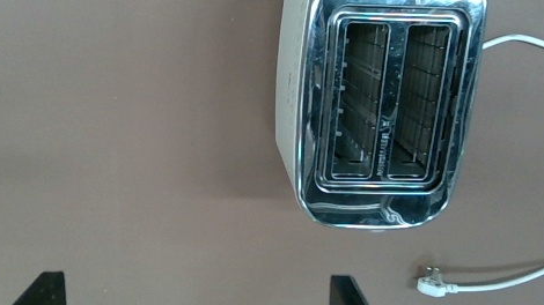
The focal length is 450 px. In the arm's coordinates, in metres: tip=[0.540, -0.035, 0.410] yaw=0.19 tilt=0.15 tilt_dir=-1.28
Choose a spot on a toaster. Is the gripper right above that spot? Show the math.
Toaster: pixel (384, 114)
Spot straight below the gripper: (214, 84)
Offset right in the picture ≈ 0.150 m
Offset up in the picture ≈ 0.004 m
Picture right, in the arm's axes = (cos(yaw), sin(yaw)) = (cos(0.19), sin(0.19)) = (0.982, 0.189)
Picture up, in the arm's axes = (-sin(yaw), cos(yaw)) = (-0.189, 0.982)
Move = offset right · picture right + offset up · picture up = 0.150 · (0.982, 0.189) + 0.004 · (-0.189, 0.982) = (0.147, 0.032) m
New position = tip + move = (0.540, -0.035) + (0.147, 0.032) = (0.687, -0.003) m
Distance to move = √(0.147² + 0.032²) = 0.150 m
Lined up (within 0.02 m)? 0.150 ≥ 0.02, so no
